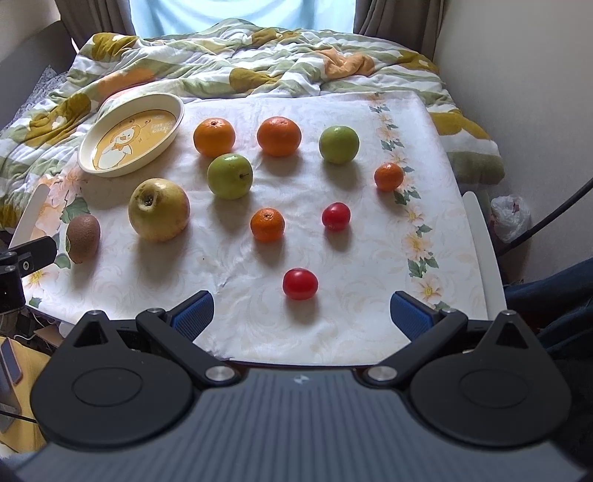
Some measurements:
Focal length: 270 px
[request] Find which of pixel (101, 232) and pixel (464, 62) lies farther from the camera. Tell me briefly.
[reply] That's pixel (464, 62).
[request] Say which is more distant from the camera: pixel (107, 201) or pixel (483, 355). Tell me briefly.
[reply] Farther: pixel (107, 201)
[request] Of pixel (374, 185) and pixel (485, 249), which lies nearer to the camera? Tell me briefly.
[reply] Going with pixel (485, 249).
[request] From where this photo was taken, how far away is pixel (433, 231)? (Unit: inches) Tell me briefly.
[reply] Estimated at 11.8 in.
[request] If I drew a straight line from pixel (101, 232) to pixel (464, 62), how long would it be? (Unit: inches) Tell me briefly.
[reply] It's about 51.8 in.
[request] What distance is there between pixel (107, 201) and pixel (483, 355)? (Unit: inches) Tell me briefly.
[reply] Roughly 16.5 in in a straight line.
